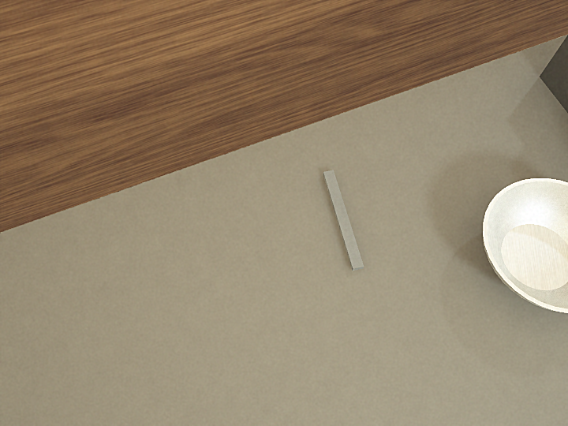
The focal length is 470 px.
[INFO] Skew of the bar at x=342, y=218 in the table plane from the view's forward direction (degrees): 11
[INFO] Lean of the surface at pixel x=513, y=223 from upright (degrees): 55
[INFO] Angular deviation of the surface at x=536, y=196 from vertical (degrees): 32
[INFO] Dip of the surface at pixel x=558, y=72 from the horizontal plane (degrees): 90
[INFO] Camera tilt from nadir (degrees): 26
